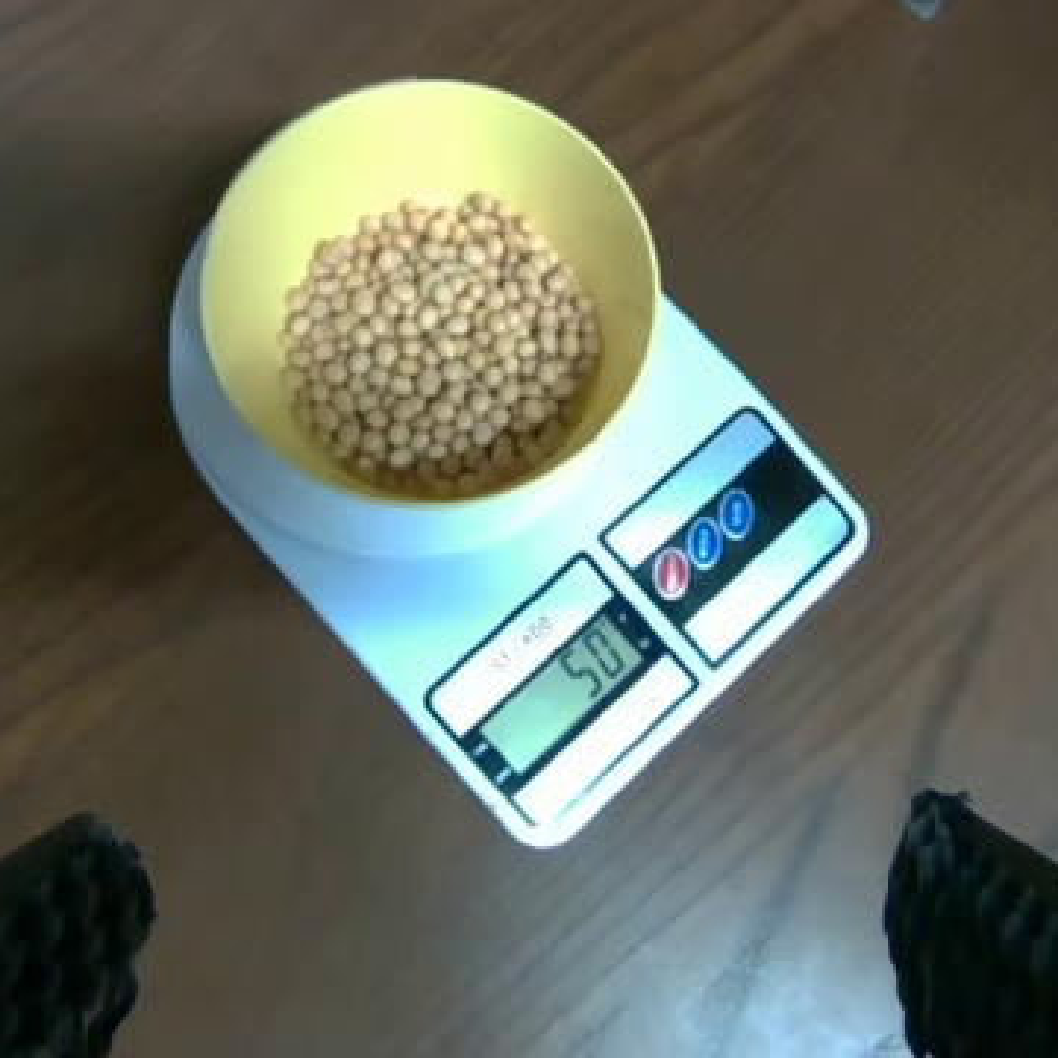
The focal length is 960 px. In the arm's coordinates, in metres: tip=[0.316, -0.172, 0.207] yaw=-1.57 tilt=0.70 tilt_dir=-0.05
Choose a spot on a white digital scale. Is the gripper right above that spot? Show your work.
White digital scale: at (553, 627)
Spot straight below the gripper: (485, 799)
Gap right in the image ≈ 0.020 m
Gap up in the image ≈ 0.051 m
Image right, in the arm's axes = (cos(yaw), sin(yaw)) = (cos(-1.57), sin(-1.57)) = (0.001, -1.000)
Image up, in the arm's axes = (-sin(yaw), cos(yaw)) = (1.000, 0.001)
Move = gap right * image right + gap up * image up = 0.020 * (0.001, -1.000) + 0.051 * (1.000, 0.001) = (0.051, -0.020) m
Target = tip + move = (0.316, -0.172) + (0.051, -0.020) = (0.367, -0.192) m
Distance to move = sqrt(0.051^2 + (-0.020)^2) = 0.055 m
Lined up (within 0.02 m)? 0.055 >= 0.02, so no
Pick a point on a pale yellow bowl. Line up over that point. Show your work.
Pale yellow bowl: at (430, 142)
Spot straight below the gripper: (485, 799)
Gap right in the image ≈ -0.021 m
Gap up in the image ≈ 0.184 m
Image right, in the arm's axes = (cos(yaw), sin(yaw)) = (cos(-1.57), sin(-1.57)) = (0.001, -1.000)
Image up, in the arm's axes = (-sin(yaw), cos(yaw)) = (1.000, 0.001)
Move = gap right * image right + gap up * image up = -0.021 * (0.001, -1.000) + 0.184 * (1.000, 0.001) = (0.184, 0.021) m
Target = tip + move = (0.316, -0.172) + (0.184, 0.021) = (0.500, -0.151) m
Distance to move = sqrt(0.184^2 + 0.021^2) = 0.185 m
Lined up before moving (within 0.02 m)? 0.185 >= 0.02, so no
